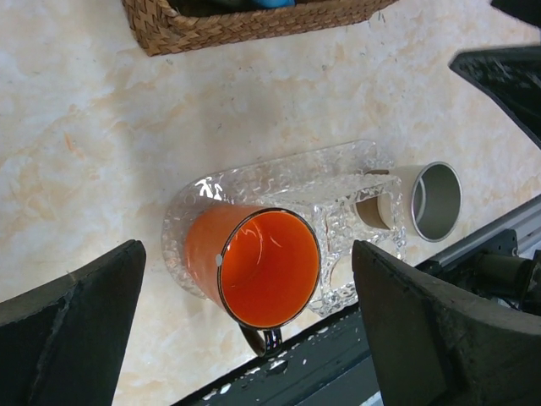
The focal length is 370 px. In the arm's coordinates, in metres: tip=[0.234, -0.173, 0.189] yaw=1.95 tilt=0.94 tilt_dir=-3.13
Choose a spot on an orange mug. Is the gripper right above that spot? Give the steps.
Orange mug: pixel (252, 249)
Going straight down, the gripper lands at: (154, 221)
Gap right in the picture ~ 0.090 m
Gap up in the picture ~ -0.028 m
Picture right, in the arm's axes = (cos(yaw), sin(yaw)) = (cos(1.95), sin(1.95)) = (-0.370, 0.929)
Picture up, in the arm's axes = (-sin(yaw), cos(yaw)) = (-0.929, -0.370)
Move = gap right * picture right + gap up * picture up = 0.090 * (-0.370, 0.929) + (-0.028) * (-0.929, -0.370) = (-0.007, 0.094) m
Goal = tip + move = (0.234, -0.173) + (-0.007, 0.094) = (0.227, -0.079) m
Length of the move = sqrt((-0.007)**2 + 0.094**2) = 0.094 m
Lined up (within 0.02 m)? 0.094 >= 0.02, so no
